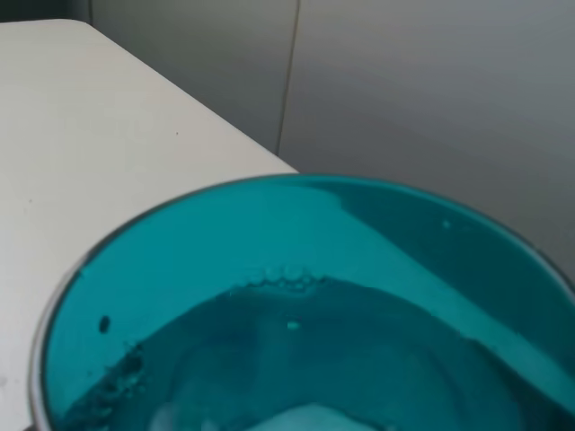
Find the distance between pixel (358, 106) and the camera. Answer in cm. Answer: Depth: 51.3 centimeters.
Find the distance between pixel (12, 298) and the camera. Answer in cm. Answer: Depth: 28.7 centimeters.
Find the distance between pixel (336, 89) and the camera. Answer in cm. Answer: Depth: 52.3 centimeters.
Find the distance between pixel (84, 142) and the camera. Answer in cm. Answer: Depth: 40.4 centimeters.
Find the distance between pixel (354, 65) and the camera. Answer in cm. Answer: Depth: 49.9 centimeters.
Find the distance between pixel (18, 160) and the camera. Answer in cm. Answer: Depth: 37.8 centimeters.
